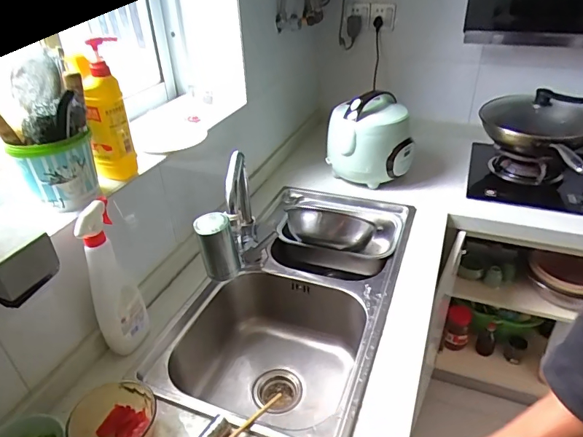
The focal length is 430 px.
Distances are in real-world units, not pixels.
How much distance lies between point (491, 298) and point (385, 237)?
1.516ft

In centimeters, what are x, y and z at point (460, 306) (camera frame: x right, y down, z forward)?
(58.9, 30.9, 148.7)

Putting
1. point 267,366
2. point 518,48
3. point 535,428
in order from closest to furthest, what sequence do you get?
1. point 535,428
2. point 267,366
3. point 518,48

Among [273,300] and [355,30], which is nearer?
[273,300]

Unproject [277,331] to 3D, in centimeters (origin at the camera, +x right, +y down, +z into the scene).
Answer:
(-3.5, 27.7, 103.9)

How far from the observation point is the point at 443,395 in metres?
1.52

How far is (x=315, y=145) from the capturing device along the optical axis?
148.3 cm

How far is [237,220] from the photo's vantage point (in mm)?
748

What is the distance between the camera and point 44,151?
639mm

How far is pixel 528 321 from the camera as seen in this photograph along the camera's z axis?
1.47 metres

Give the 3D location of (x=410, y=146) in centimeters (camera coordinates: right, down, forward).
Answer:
(35.1, -21.2, 125.5)

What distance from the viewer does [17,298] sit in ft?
1.82

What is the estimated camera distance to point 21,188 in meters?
0.69

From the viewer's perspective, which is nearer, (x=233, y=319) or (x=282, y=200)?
(x=233, y=319)

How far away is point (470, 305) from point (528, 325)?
0.21 m

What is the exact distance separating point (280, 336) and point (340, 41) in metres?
1.06

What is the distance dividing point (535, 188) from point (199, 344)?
1.07m

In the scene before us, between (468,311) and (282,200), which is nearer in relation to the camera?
(282,200)

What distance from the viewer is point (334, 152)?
1.25m

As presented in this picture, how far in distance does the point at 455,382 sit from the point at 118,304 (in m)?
1.26

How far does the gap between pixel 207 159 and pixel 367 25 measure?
0.78 metres

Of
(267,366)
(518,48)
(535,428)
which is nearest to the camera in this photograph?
(535,428)

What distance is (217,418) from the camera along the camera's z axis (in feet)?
2.16
